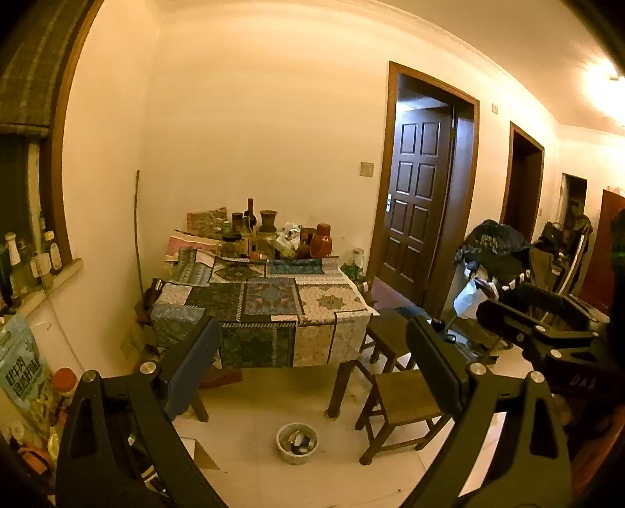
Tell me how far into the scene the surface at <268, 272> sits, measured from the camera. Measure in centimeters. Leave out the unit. 101
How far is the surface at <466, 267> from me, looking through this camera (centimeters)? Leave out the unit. 153
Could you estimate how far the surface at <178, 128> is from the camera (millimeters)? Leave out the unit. 1032
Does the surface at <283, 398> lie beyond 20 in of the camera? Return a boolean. true
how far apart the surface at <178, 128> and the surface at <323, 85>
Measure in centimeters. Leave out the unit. 83
